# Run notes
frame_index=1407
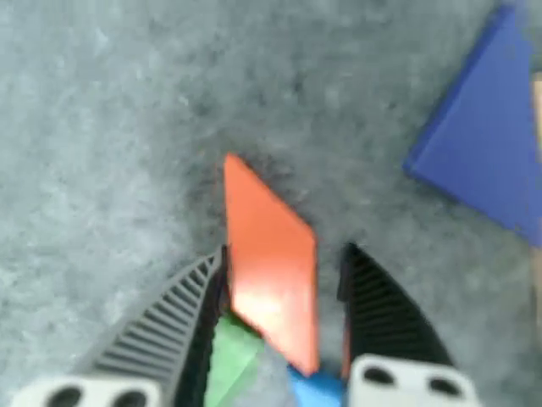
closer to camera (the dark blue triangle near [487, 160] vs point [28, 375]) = dark blue triangle near [487, 160]
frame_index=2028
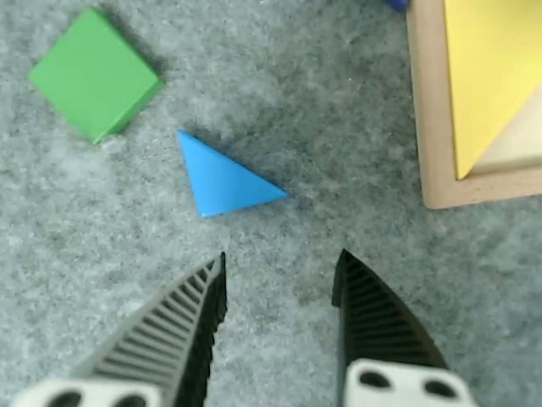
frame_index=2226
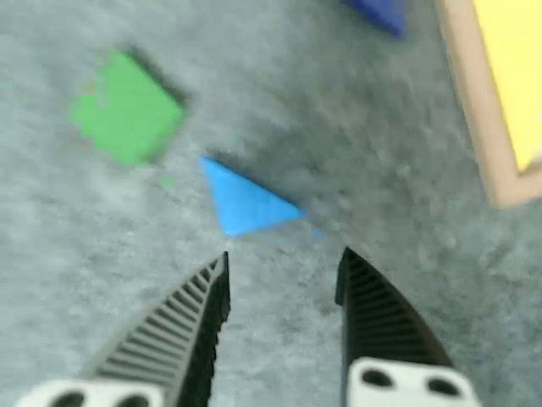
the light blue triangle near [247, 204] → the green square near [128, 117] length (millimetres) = 57
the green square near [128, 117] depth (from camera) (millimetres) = 149
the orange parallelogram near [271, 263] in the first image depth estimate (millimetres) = 108
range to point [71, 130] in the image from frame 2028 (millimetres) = 147
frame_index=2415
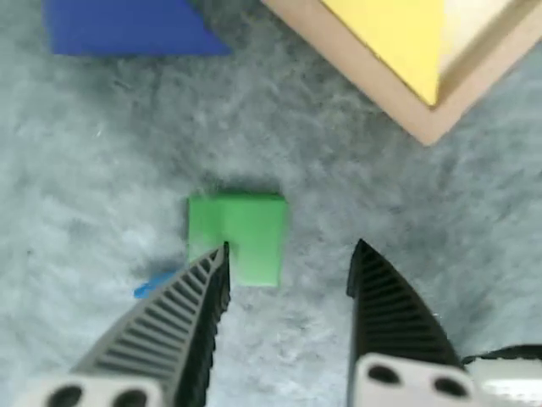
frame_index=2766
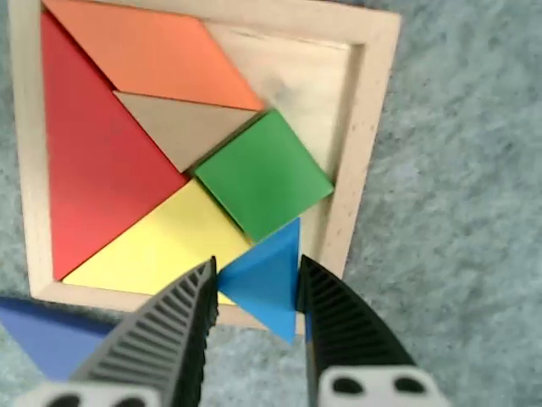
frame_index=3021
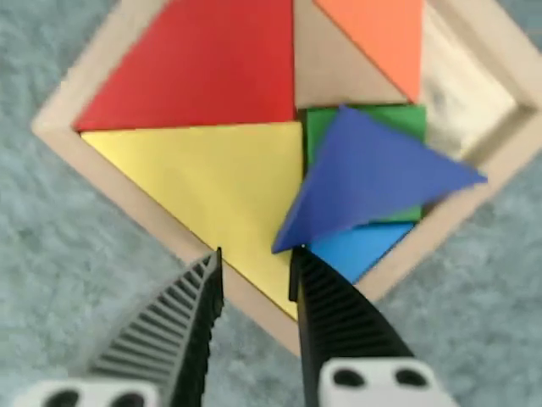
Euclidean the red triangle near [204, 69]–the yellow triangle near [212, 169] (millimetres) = 28
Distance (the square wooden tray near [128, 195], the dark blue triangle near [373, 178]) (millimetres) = 72
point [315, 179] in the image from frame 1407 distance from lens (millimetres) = 110
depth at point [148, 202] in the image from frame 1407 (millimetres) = 114
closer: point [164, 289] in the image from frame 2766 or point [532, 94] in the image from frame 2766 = point [164, 289] in the image from frame 2766
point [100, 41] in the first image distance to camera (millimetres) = 98
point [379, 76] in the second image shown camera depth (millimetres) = 141
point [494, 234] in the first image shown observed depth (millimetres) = 115
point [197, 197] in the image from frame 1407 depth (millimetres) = 113
